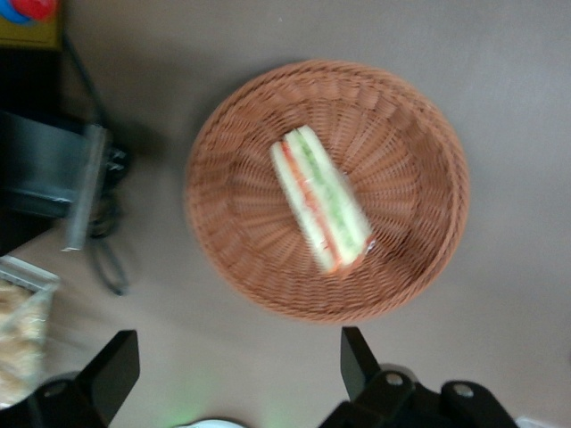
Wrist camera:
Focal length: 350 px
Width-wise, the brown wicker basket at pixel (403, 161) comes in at 11.2 inches.
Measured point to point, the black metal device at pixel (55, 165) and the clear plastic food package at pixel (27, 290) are 10.2 inches apart.
